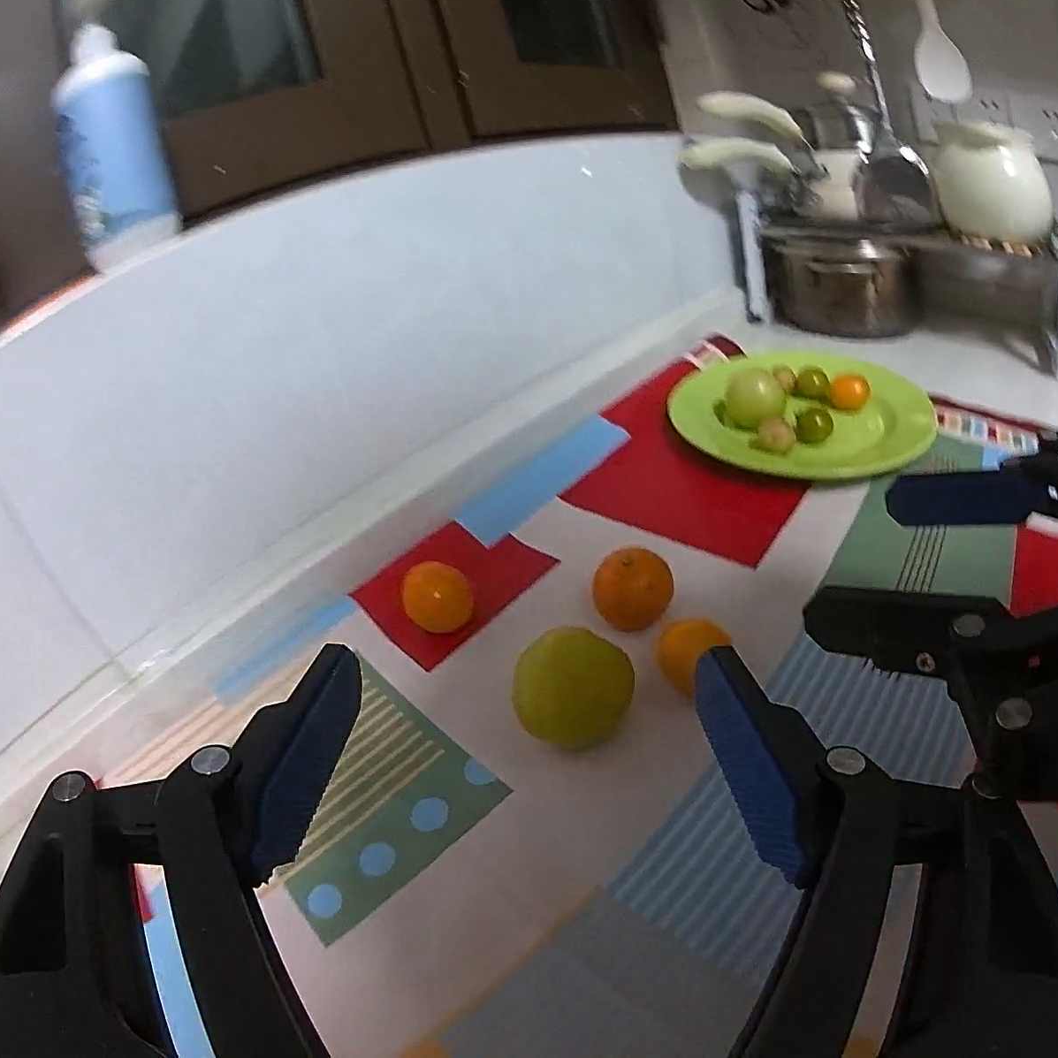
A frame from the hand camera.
[INFO] width (the big yellow-green fruit @ (574,681)): 5 centimeters
[INFO] Euclidean distance the green fruit @ (756,397) to the steel pot @ (854,290): 26 centimeters
